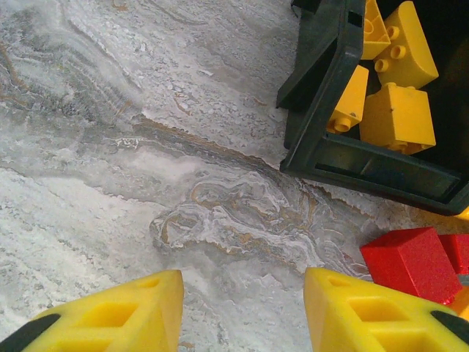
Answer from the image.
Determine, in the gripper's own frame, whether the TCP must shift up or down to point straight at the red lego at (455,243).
down
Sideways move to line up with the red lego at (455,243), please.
right: 5.1 inches
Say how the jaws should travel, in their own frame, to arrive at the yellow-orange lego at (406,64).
right: 4.6 inches, then up: 2.2 inches, then forward: 5.9 inches
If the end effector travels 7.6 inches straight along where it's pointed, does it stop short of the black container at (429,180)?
no
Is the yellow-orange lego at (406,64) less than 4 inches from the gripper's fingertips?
no
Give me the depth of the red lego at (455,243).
about 6.8 inches
